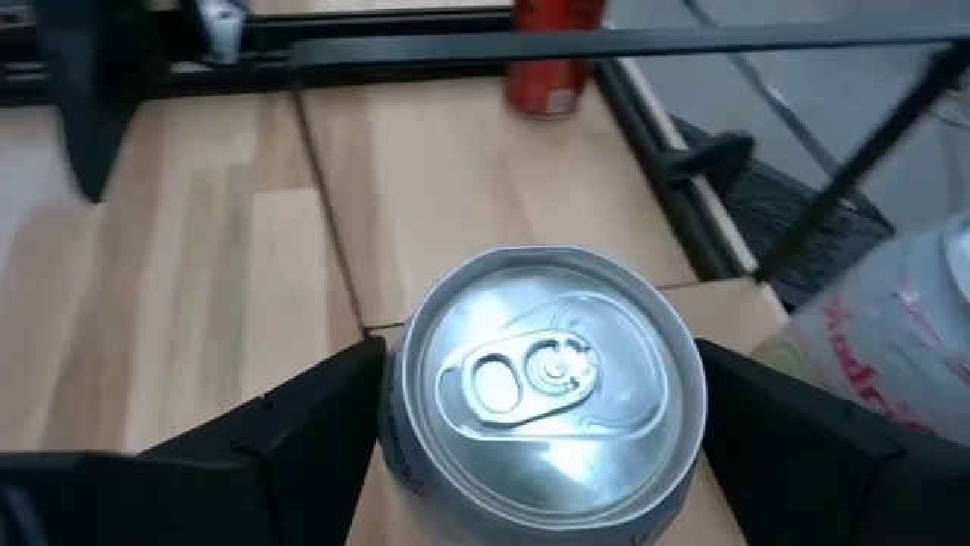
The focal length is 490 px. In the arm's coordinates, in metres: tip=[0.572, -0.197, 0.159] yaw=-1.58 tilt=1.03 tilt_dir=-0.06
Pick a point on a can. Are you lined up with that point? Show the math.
Can: pixel (541, 390)
Spot straight below the gripper: (537, 359)
Offset right in the picture ~ -0.003 m
Offset up in the picture ~ -0.015 m
Picture right, in the arm's axes = (cos(yaw), sin(yaw)) = (cos(-1.58), sin(-1.58)) = (-0.009, -1.000)
Picture up, in the arm's axes = (-sin(yaw), cos(yaw)) = (1.000, -0.009)
Move = offset right * picture right + offset up * picture up = -0.003 * (-0.009, -1.000) + (-0.015) * (1.000, -0.009) = (-0.015, 0.003) m
Goal = tip + move = (0.572, -0.197) + (-0.015, 0.003) = (0.557, -0.194) m
Distance to move = sqrt((-0.015)**2 + 0.003**2) = 0.015 m
Lined up (within 0.02 m)? 0.015 < 0.02, so yes
